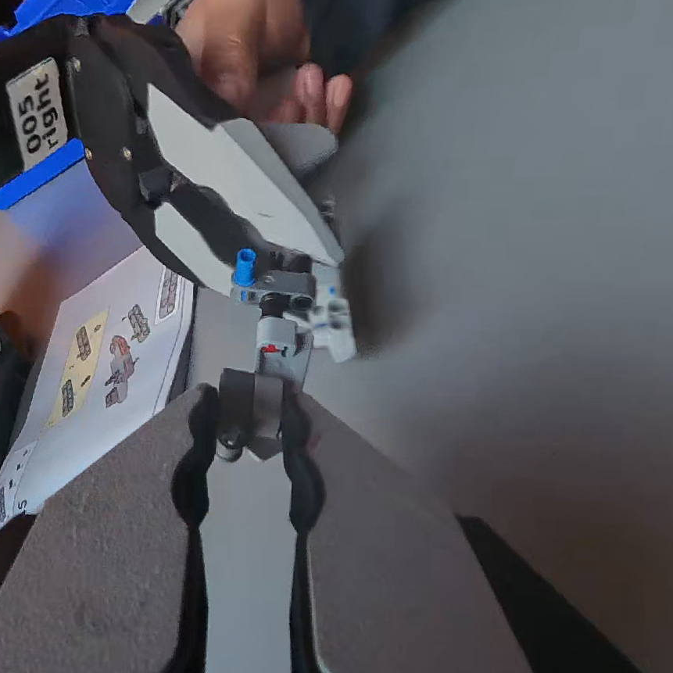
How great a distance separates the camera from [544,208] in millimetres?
234

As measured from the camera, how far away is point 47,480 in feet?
0.91

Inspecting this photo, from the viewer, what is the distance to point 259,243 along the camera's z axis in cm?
27.8

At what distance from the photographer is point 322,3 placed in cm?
32.8

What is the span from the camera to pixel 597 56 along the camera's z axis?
27.2 cm

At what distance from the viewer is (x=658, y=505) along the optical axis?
0.491 feet

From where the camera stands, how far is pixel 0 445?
1.096ft

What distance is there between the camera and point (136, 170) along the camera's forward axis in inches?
11.09

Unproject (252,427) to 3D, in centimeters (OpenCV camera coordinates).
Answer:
(-2.0, 2.2, 14.3)

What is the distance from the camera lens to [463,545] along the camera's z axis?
88mm
